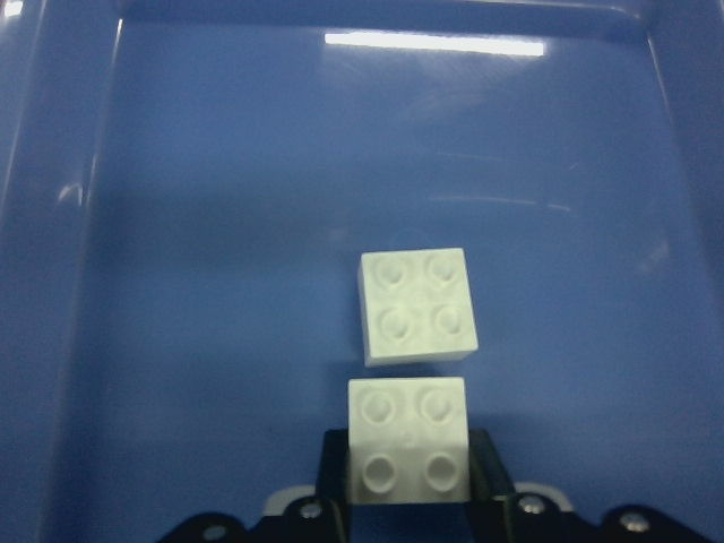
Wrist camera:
What depth does the camera see the point at (471, 493) at?
Answer: 143 mm
What depth does the camera see the point at (334, 95) at?
Answer: 200 mm
What depth does the camera see the point at (149, 88) at?
Answer: 193 mm
What depth does the camera see the point at (317, 462) at?
Answer: 157 mm
What depth does the camera see the point at (402, 119) at?
Answer: 199 mm
What depth does the camera see the point at (361, 275) at?
Answer: 161 mm
The point at (166, 475) is how far from the camera?
Answer: 152 mm
